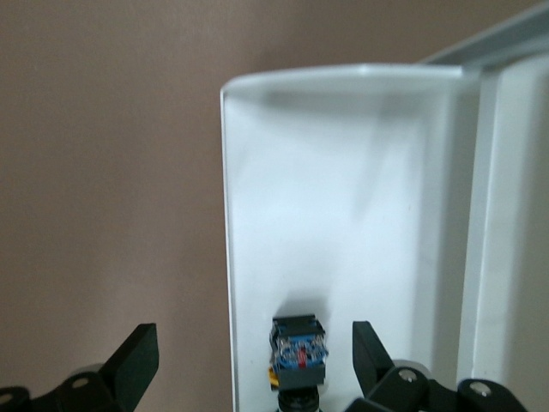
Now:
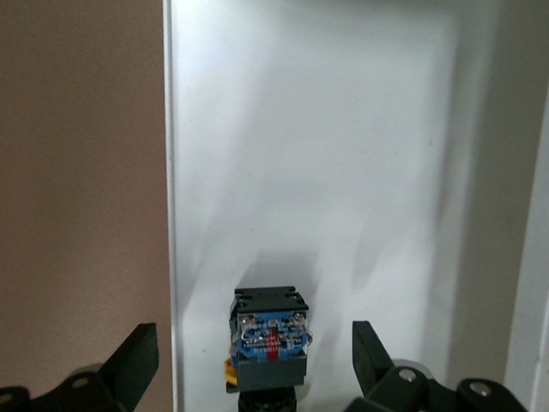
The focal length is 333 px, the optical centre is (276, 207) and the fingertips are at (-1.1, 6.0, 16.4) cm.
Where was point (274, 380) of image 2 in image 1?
[303, 381]
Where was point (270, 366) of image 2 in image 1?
[300, 372]
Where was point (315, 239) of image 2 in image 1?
[328, 280]
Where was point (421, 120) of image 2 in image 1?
[402, 194]
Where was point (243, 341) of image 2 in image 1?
[282, 355]
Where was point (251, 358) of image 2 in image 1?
[288, 367]
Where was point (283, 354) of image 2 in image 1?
[309, 364]
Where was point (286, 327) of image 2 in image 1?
[311, 345]
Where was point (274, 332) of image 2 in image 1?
[303, 349]
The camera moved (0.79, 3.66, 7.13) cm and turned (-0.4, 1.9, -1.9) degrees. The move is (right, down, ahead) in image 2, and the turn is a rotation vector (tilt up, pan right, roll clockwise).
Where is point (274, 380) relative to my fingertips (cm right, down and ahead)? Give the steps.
Same point in image 1: (303, 381)
Lens distortion: small
Without the rotation = (303, 381) rotated by (0.4, -1.9, 1.9) degrees = (286, 378)
Disparity in x = 286 - 274 = 12 px
Pixels from centre = 286 - 276 = 10 px
Depth = (focal length × move right - pixels from centre × move ahead) / disparity = (333 × 0.79 - 10 × 7.13) / 12 = (263.07 - 71.3) / 12 = 191.77 / 12 = 16.0 cm
Right of the camera = (x - centre x) × depth / focal length = (274 - 276) × 16.0 / 333 = -0.1 cm
Down from the camera = (y - centre y) × depth / focal length = (380 - 207) × 16.0 / 333 = 8.3 cm
From the fingertips = (right, down, depth) - fingertips = (-0.1, 8.3, 16.0) - (-1.1, 6.0, 16.4) = (1.0, 2.3, -0.4) cm
Between the fingers? no
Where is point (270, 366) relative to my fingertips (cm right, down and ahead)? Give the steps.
Same point in image 1: (300, 372)
Lens distortion: small, but the parallax is too slight for a reliable depth
Depth by eye ≈ 14.8 cm
Right of the camera = (x - centre x) × depth / focal length = (270 - 276) × 14.8 / 333 = -0.3 cm
Down from the camera = (y - centre y) × depth / focal length = (366 - 207) × 14.8 / 333 = 7.1 cm
From the fingertips = (right, down, depth) - fingertips = (-0.3, 7.1, 14.8) - (-1.1, 6.0, 16.4) = (0.8, 1.1, -1.6) cm
Between the fingers? yes
